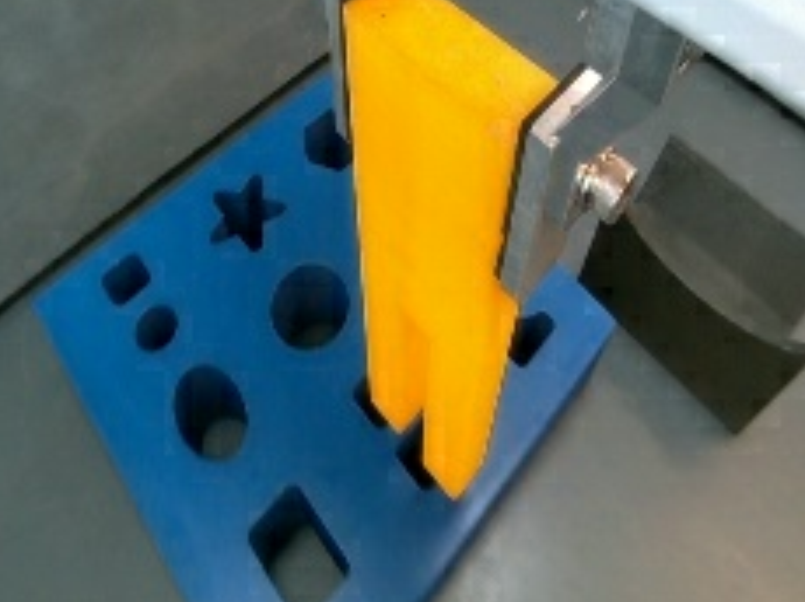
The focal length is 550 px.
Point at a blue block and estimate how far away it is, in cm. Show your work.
Pixel: (232, 299)
Edge pixels: (98, 249), (463, 544)
Size in pixels = √((463 - 98)² + (544 - 249)²) = 469 px
Real size ≈ 23.5 cm
Distance = focal length · real size / size in pixels = 550 · 23.5 / 469 = 27.6 cm
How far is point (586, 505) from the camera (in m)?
0.31
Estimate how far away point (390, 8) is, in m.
0.13
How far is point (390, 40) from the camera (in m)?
0.13
